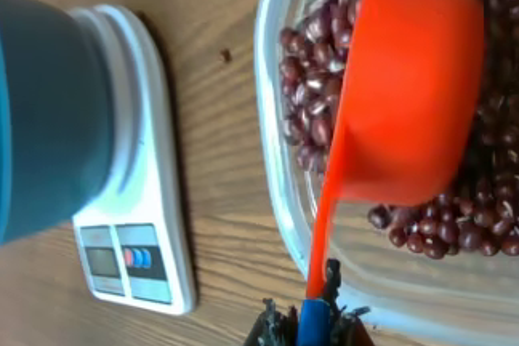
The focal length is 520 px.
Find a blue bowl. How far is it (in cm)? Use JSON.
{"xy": [29, 79], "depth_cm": 27.2}
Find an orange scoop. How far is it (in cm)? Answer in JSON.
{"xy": [414, 71], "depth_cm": 12.0}
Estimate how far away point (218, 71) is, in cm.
31.0
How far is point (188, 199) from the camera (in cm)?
34.2
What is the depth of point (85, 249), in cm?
42.5
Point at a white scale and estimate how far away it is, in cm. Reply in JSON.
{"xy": [128, 225], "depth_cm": 35.9}
